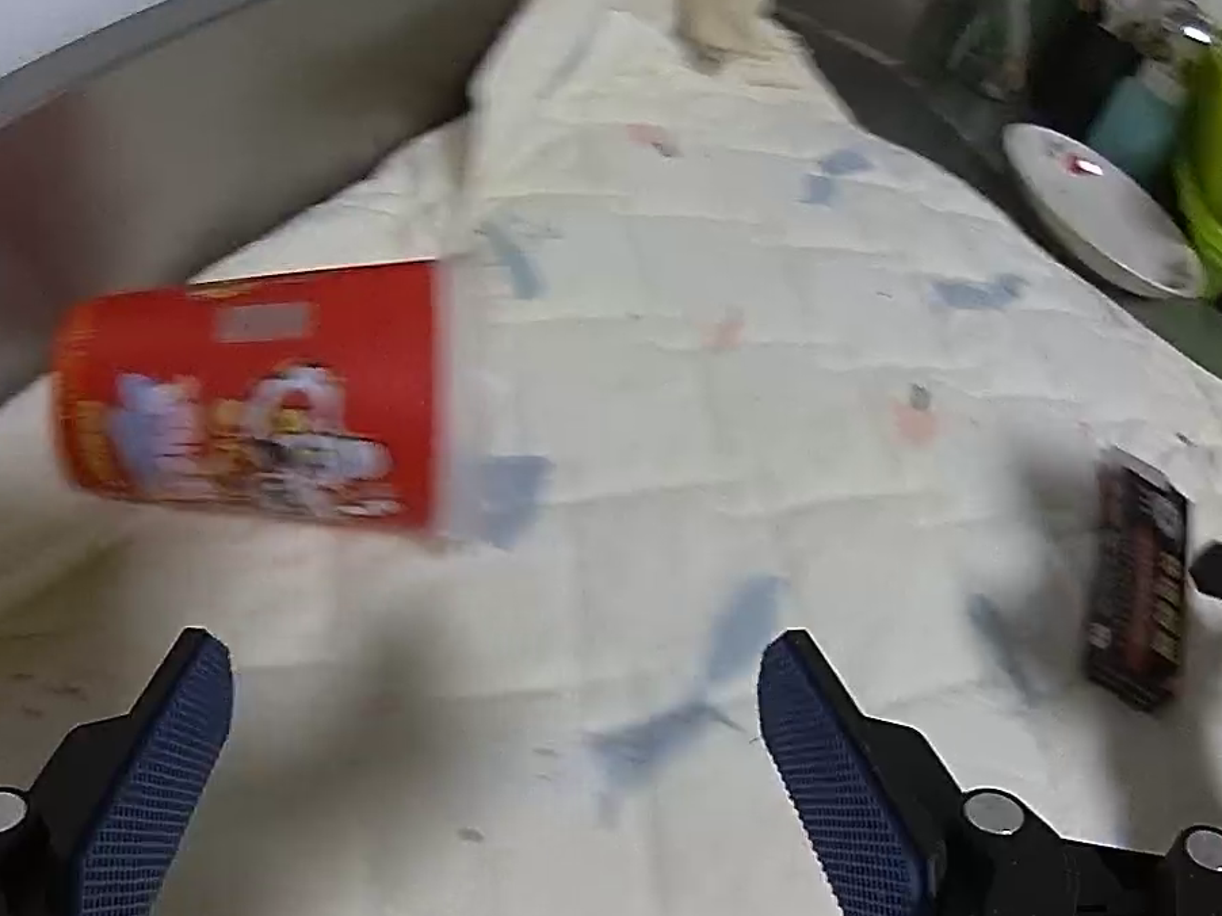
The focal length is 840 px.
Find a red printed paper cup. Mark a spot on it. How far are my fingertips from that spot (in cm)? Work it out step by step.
Where the fingertips would meet: pixel (494, 640), depth: about 13.1 cm
Red printed paper cup: pixel (254, 403), depth: about 19.5 cm
Forward = object depth - fingertip depth = 19.5 - 13.1 = 6.4 cm
Right of the fingertips: about -5.8 cm
Down from the fingertips: about -4.0 cm
Total distance = sqrt(forward^2 + right^2 + down^2) = sqrt(6.4^2 + (-5.8)^2 + (-4.0)^2) = 9.5 cm
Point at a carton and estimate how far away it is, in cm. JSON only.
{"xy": [1137, 586], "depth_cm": 25.9}
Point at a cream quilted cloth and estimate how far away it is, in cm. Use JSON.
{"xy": [626, 389], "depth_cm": 30.9}
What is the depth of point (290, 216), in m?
0.322
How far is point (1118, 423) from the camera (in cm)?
34.7
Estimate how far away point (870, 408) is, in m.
0.323
